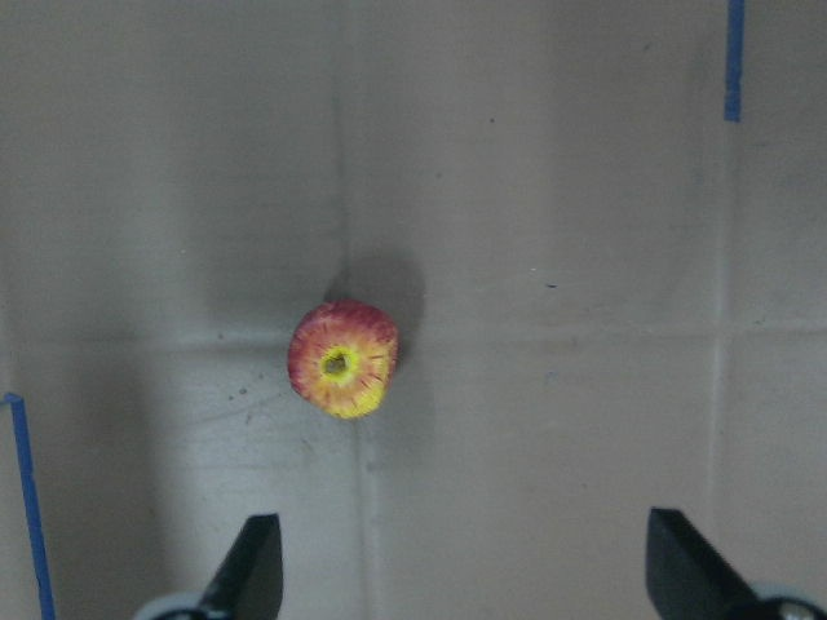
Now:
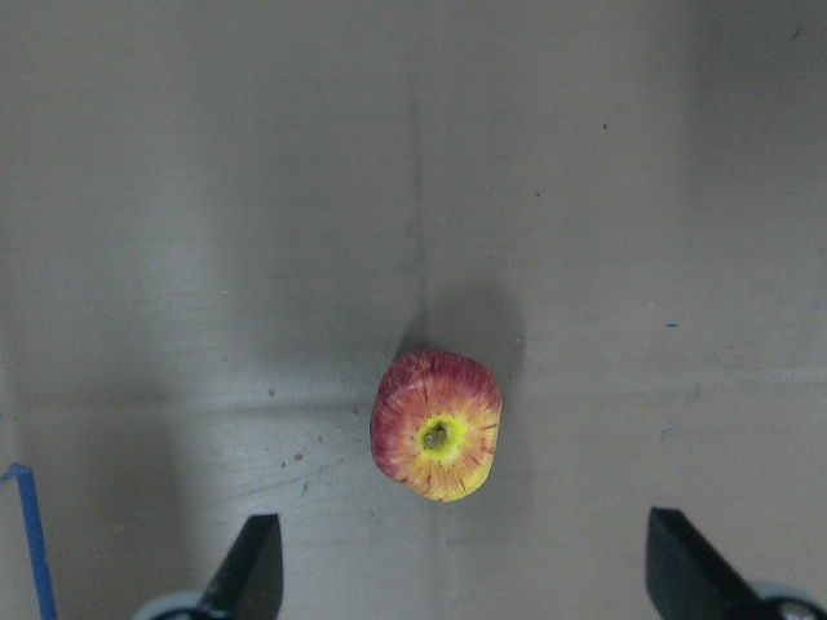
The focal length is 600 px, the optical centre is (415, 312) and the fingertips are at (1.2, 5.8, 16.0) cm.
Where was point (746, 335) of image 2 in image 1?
[614, 295]
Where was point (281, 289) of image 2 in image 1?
[229, 250]
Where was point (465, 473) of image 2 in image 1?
[356, 393]
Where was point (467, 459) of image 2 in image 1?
[358, 382]
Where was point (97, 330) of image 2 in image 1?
[79, 280]
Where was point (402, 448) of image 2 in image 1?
[306, 371]
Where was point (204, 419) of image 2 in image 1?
[165, 357]
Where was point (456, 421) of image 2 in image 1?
[351, 352]
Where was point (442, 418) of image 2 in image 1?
[340, 349]
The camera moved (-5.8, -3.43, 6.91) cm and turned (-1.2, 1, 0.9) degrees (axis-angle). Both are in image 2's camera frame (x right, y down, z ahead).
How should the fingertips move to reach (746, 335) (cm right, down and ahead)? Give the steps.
Same point in image 1: (614, 295)
Lens distortion: small
Corrected for the turn = (614, 295) rotated by (1.2, -1, -0.9) degrees = (602, 280)
Disparity in x = 602 - 746 = -144 px
Pixels from centre = 602 - 415 = 187 px
Depth = (focal length * move right - pixels from centre * move ahead) / disparity = (600 * (-5.8) - 187 * 6.91) / (-144) = (-3480 - 1292.17) / (-144) = -4772.17 / (-144) = 33.1 cm
Right of the camera = (x - centre x) * depth / focal length = (746 - 415) * 33.1 / 600 = 18.3 cm
Down from the camera = (y - centre y) * depth / focal length = (335 - 312) * 33.1 / 600 = 1.3 cm
From the fingertips = (right, down, depth) - fingertips = (18.3, 1.3, 33.1) - (1.2, 5.8, 16.0) = (17.1, -4.5, 17.1) cm
Between the fingers? no
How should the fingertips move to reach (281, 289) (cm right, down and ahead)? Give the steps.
Same point in image 1: (229, 250)
Lens distortion: small
Corrected for the turn = (229, 250) rotated by (1.2, -1, -0.9) degrees = (216, 240)
Disparity in x = 216 - 281 = -65 px
Pixels from centre = 216 - 415 = -199 px
Depth = (focal length * move right - pixels from centre * move ahead) / disparity = (600 * (-5.8) - (-199) * 6.91) / (-65) = (-3480 - (-1375.09)) / (-65) = -2104.91 / (-65) = 32.4 cm
Right of the camera = (x - centre x) * depth / focal length = (281 - 415) * 32.4 / 600 = -7.2 cm
Down from the camera = (y - centre y) * depth / focal length = (289 - 312) * 32.4 / 600 = -1.2 cm
From the fingertips = (right, down, depth) - fingertips = (-7.2, -1.2, 32.4) - (1.2, 5.8, 16.0) = (-8.4, -7.0, 16.4) cm
Between the fingers? no
